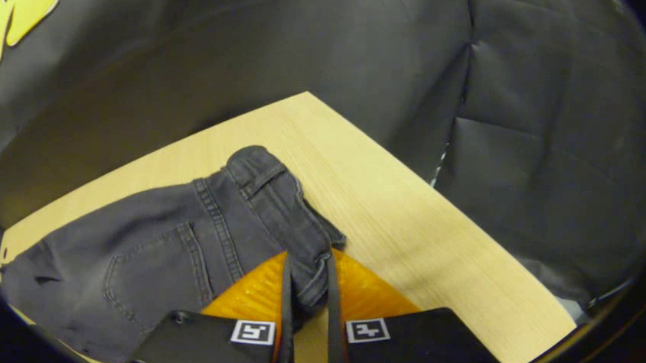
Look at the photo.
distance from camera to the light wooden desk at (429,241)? Somewhere near 6.1 in.
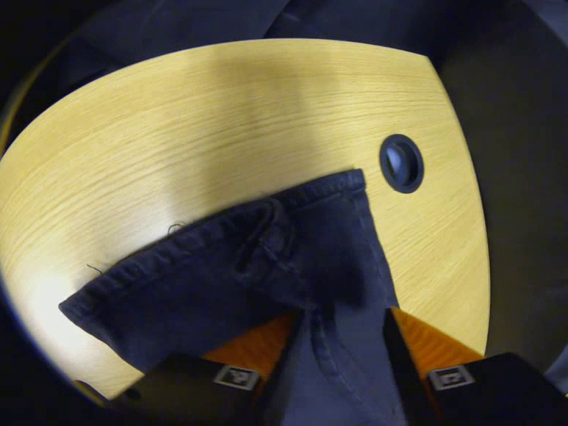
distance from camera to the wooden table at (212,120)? Somewhere near 6.5 in.
